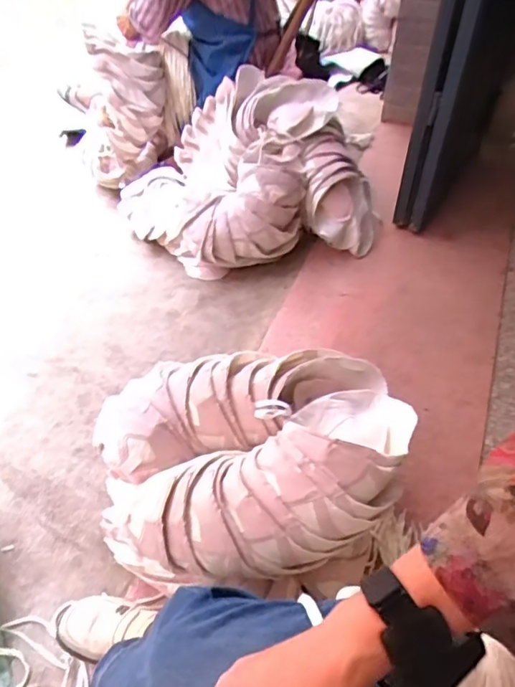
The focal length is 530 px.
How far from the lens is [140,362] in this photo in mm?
1251

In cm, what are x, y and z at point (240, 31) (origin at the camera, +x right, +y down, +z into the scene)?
(-4.9, -90.9, 153.6)

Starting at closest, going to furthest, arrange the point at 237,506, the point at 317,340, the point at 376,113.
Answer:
the point at 237,506 → the point at 317,340 → the point at 376,113

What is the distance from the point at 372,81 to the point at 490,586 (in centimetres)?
265.5

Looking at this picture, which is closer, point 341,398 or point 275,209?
point 341,398

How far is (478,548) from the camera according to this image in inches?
11.34

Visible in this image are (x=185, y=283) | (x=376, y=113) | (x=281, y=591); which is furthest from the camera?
(x=376, y=113)

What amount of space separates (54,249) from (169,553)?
4.313 feet

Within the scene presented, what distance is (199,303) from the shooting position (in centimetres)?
139.1

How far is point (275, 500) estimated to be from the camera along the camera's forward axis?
67.1 centimetres

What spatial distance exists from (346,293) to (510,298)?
0.410 m

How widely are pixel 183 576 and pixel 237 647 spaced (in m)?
0.363

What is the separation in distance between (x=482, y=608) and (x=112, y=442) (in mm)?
567

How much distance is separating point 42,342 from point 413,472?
972mm

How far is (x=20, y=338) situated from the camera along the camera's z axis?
1400 mm

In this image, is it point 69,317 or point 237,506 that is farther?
point 69,317

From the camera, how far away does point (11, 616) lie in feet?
2.818

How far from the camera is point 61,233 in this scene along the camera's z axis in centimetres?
176.5

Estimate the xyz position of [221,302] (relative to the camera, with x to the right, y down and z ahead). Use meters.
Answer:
(-0.094, -0.109, 1.396)

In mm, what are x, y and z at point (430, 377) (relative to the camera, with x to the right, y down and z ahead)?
(378, 74, 1150)

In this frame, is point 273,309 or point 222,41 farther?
point 222,41

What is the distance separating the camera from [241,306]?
1377 mm

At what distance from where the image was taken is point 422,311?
130.0cm
